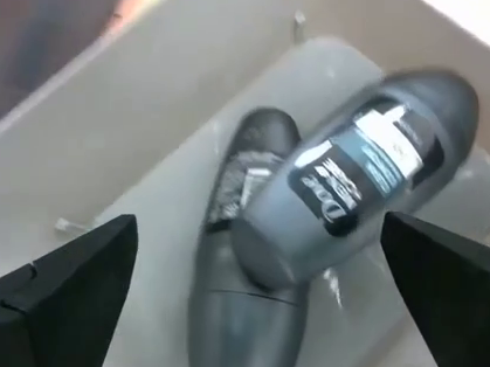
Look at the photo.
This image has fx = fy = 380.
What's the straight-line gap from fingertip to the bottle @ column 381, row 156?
about 4.9 cm
